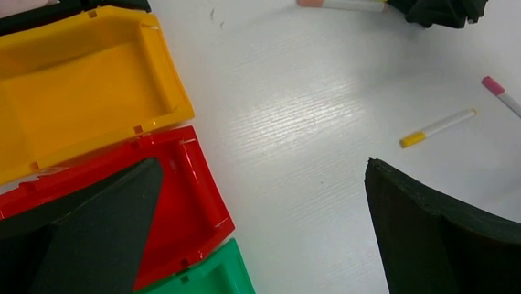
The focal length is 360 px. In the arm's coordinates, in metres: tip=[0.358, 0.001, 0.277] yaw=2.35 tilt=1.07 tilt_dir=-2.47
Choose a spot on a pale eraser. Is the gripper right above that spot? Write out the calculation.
Pale eraser: pixel (21, 3)
Spot straight below the gripper: (222, 181)
Error right in the picture ≈ -0.200 m
Error up in the picture ≈ 0.168 m
Picture right, in the arm's axes = (cos(yaw), sin(yaw)) = (cos(2.35), sin(2.35)) = (-0.703, 0.711)
Picture up, in the arm's axes = (-sin(yaw), cos(yaw)) = (-0.711, -0.703)
Move = error right × picture right + error up × picture up = -0.200 × (-0.703, 0.711) + 0.168 × (-0.711, -0.703) = (0.021, -0.260) m
New position = tip + move = (0.358, 0.001) + (0.021, -0.260) = (0.379, -0.259) m
Length of the move = √(0.021² + (-0.260)²) = 0.261 m
Lined up (within 0.02 m)? 0.261 ≥ 0.02, so no
